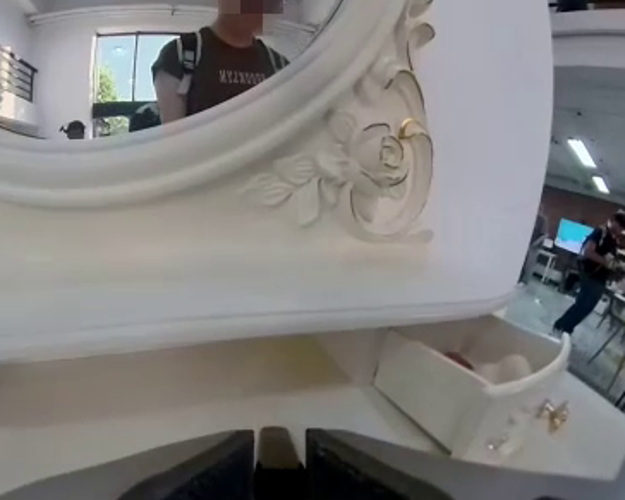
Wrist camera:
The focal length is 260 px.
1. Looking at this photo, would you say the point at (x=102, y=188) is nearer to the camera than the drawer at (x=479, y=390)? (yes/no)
No.
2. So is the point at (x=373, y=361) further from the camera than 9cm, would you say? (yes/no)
Yes.
